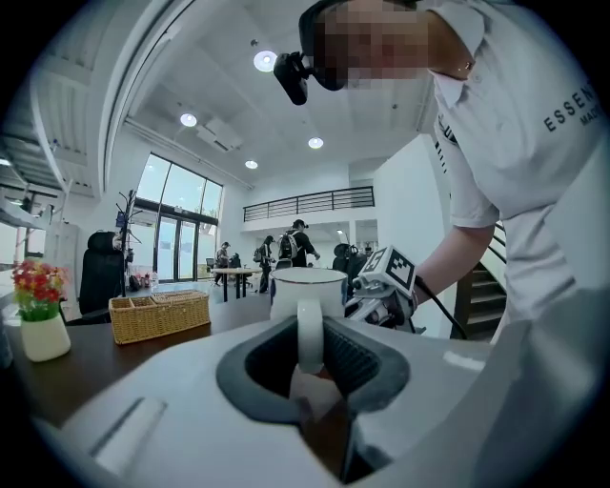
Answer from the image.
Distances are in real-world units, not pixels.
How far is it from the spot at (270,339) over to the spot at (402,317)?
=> approximately 20.9 centimeters
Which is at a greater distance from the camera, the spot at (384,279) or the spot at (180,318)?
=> the spot at (180,318)
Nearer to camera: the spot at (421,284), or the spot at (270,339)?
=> the spot at (270,339)
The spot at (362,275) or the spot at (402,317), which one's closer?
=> the spot at (402,317)
